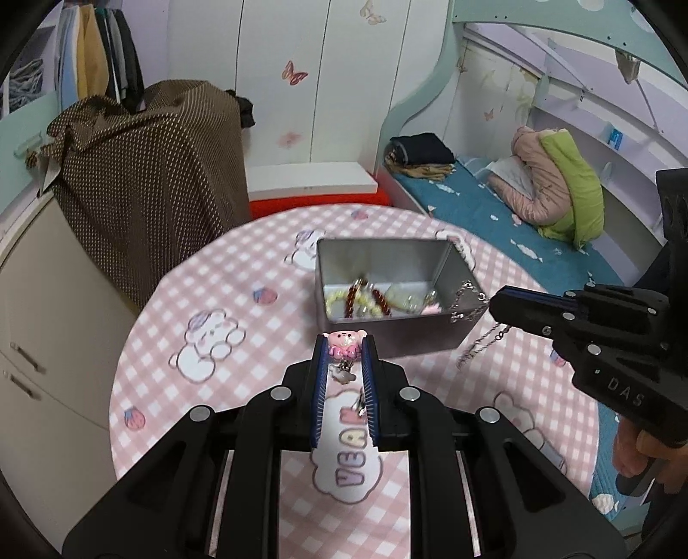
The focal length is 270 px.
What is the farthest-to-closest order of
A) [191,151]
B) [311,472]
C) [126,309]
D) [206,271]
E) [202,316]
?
[126,309] > [191,151] > [206,271] > [202,316] > [311,472]

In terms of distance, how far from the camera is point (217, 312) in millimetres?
248

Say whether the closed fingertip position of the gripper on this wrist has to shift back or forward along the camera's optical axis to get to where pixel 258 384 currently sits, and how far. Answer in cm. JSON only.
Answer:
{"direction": "forward", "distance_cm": 7.2}

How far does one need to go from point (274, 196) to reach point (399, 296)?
3.121ft

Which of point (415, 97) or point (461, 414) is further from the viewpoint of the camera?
point (415, 97)

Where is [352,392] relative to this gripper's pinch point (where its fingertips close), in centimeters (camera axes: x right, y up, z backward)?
(0.7, -6.3, -7.7)

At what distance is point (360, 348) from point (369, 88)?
1377 mm

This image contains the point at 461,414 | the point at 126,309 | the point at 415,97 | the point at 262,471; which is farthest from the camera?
the point at 415,97

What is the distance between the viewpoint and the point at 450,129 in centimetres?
132.9

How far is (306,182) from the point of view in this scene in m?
1.13

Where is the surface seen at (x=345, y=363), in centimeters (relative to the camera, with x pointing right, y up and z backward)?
(0.0, -4.3, -12.6)

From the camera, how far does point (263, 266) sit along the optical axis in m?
0.30

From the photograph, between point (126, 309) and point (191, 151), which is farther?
point (126, 309)

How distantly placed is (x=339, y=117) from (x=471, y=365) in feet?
4.29

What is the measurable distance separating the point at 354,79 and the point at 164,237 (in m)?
1.11

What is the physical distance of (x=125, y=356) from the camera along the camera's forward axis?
18.9 cm

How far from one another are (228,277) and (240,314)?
2.23 inches

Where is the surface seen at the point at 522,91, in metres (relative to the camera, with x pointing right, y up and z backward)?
(1.217, 1.266, -1.151)

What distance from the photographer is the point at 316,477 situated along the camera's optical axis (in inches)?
6.05

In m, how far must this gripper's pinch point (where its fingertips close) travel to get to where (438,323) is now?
0.10

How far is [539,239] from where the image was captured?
1.00 metres

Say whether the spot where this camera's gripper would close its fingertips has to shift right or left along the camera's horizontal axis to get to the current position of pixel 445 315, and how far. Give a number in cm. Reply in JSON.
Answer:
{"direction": "right", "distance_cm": 7.9}

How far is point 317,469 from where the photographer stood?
0.16 meters

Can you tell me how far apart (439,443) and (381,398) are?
0.03 meters

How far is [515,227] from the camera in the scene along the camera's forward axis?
3.374 feet

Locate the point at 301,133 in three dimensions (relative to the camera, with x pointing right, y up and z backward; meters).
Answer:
(-0.220, 0.725, -1.185)

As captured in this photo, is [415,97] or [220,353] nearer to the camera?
[220,353]
